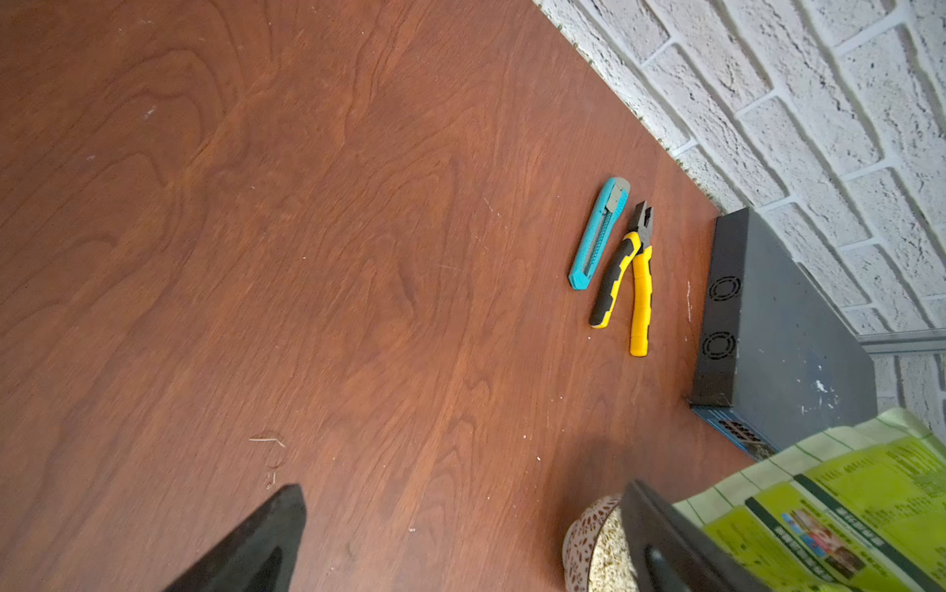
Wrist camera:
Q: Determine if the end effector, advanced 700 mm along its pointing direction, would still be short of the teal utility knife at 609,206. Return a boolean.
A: False
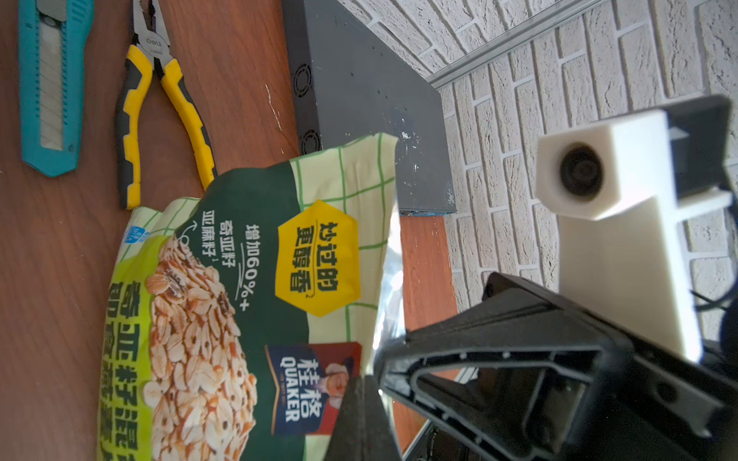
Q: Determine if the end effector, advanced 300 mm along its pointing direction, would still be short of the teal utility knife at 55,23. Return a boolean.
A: False
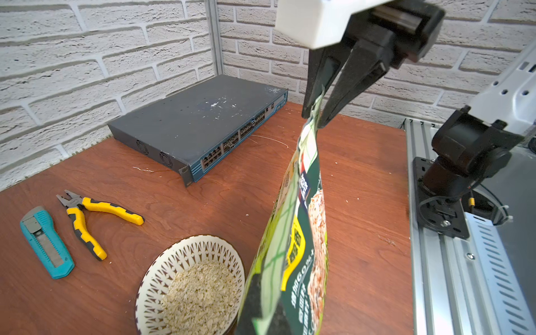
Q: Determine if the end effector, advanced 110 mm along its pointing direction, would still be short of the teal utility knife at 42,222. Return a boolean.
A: True
